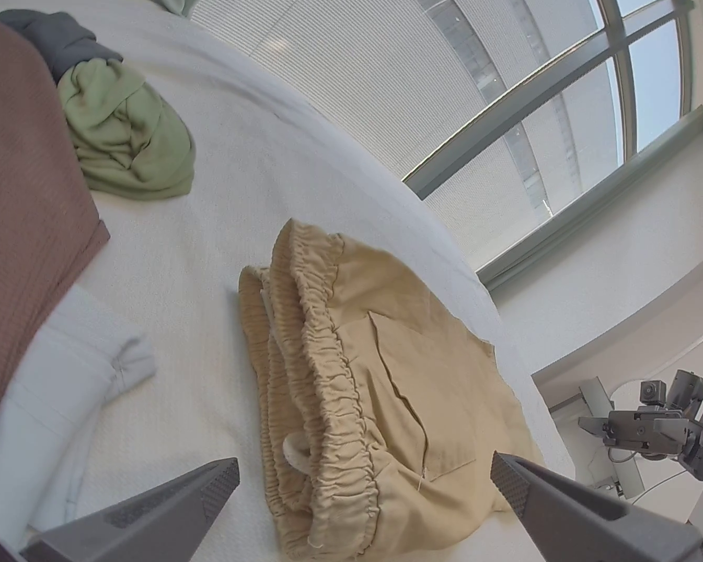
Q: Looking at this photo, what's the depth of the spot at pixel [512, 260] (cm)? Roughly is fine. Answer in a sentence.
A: The depth is 183 centimetres.
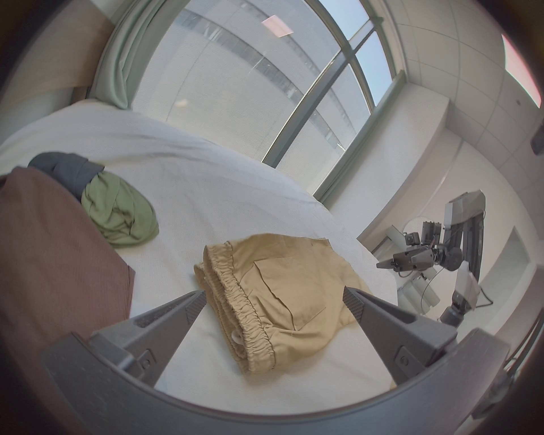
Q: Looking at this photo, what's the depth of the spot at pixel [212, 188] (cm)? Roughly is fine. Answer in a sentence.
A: The depth is 39 centimetres.
